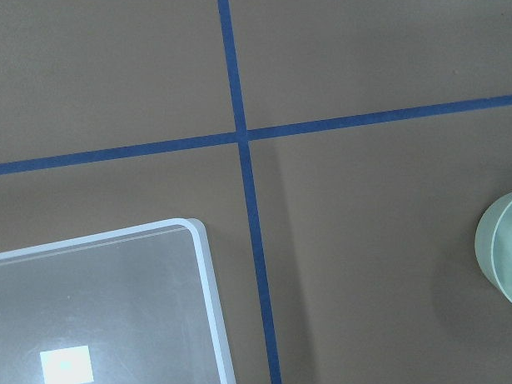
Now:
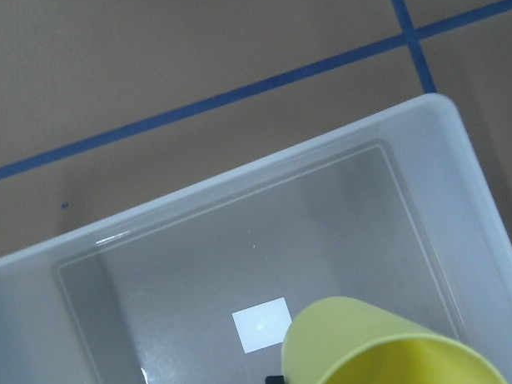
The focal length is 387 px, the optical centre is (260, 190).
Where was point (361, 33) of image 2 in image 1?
[199, 124]
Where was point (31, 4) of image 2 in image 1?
out of view
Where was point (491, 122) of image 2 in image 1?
[296, 225]
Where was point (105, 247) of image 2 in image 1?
out of view
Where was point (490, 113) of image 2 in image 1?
[297, 217]
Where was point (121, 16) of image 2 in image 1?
out of view
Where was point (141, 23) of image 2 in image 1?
out of view
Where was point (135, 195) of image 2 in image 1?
out of view
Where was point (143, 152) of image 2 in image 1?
out of view
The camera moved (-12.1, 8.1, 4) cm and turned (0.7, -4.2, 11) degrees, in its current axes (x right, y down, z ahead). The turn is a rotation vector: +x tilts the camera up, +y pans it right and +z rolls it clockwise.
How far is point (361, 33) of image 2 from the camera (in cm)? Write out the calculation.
In image 1: (199, 124)
Lens distortion: small
Corrected for the turn = (199, 124) rotated by (-0.7, 4.2, -11) degrees = (217, 139)
Shift in x = 217 - 361 = -144 px
Pixels from centre = 217 - 260 = -43 px
Depth = (focal length · move right - pixels from centre · move ahead) / shift = (387 · (-12.1) - (-43) · 4) / (-144) = (-4682.7 - (-172)) / (-144) = -4510.7 / (-144) = 31.3 cm
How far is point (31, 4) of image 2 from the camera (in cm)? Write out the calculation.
In image 1: out of view, so can't triangulate
Estimated depth ≈ 32.4 cm
